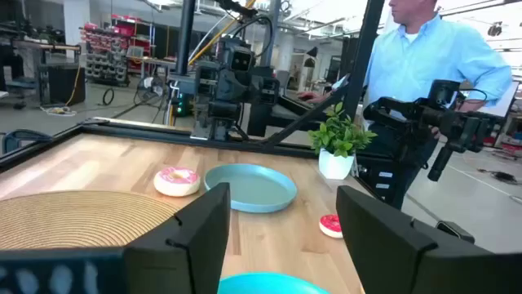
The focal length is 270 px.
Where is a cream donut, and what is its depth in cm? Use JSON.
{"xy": [176, 180], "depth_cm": 43.7}
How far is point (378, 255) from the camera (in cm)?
7.7
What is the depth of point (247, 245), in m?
0.359
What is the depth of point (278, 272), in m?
0.323
